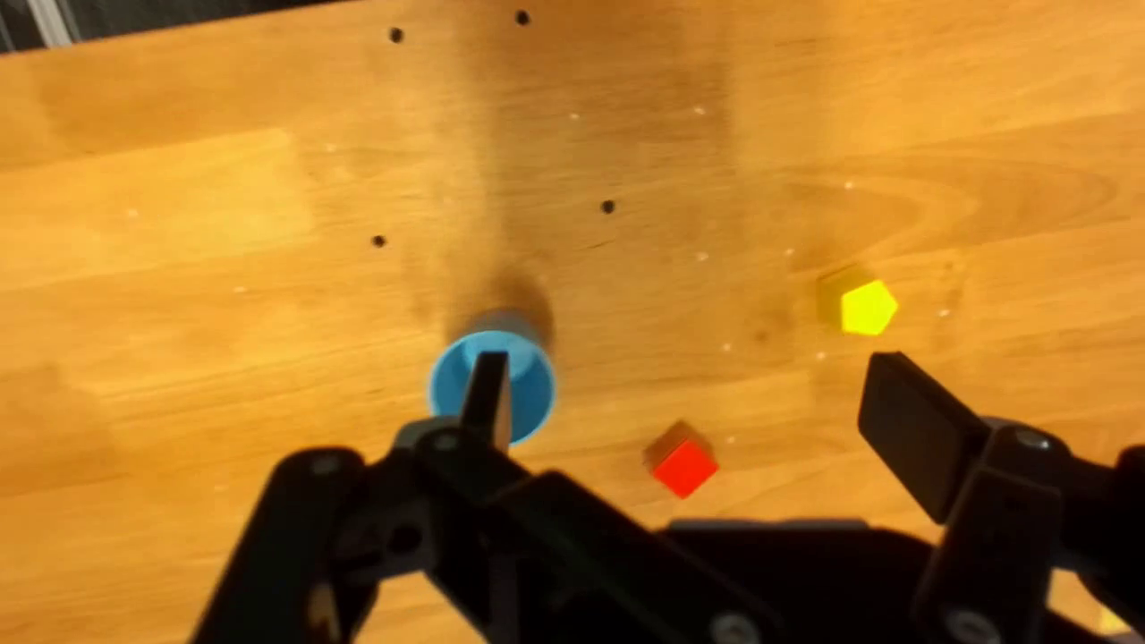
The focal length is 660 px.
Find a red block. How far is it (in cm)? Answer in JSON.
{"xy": [684, 467], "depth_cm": 52.6}
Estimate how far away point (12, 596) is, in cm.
55.4
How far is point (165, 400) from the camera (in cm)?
50.9
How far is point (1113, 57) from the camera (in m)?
0.47
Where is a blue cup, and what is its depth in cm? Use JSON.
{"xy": [532, 385], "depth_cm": 47.3}
